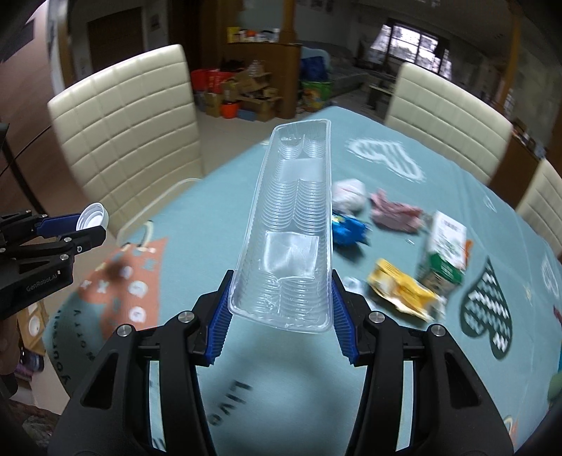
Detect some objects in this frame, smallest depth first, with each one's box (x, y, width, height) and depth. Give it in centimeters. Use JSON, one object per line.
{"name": "green and white carton", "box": [419, 212, 47, 85], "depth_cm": 17.8}
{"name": "yellow crumpled wrapper", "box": [367, 259, 76, 63], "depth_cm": 18.1}
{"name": "pink crumpled wrapper", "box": [371, 189, 53, 44], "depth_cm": 23.9}
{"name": "white crumpled tissue", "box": [332, 179, 34, 35], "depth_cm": 24.9}
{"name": "cream leather chair", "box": [48, 45, 155, 198], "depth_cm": 41.4}
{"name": "cardboard box", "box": [234, 70, 37, 24], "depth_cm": 185.3}
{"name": "cardboard box", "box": [263, 87, 16, 11], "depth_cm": 193.1}
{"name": "cardboard box", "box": [221, 78, 19, 24], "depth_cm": 193.5}
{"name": "cardboard box", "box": [238, 96, 44, 26], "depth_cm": 198.7}
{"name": "cardboard box", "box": [204, 92, 19, 25], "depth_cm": 205.4}
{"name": "orange bucket", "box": [220, 102, 20, 17], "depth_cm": 208.0}
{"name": "gray sofa", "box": [300, 41, 68, 56], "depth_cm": 275.7}

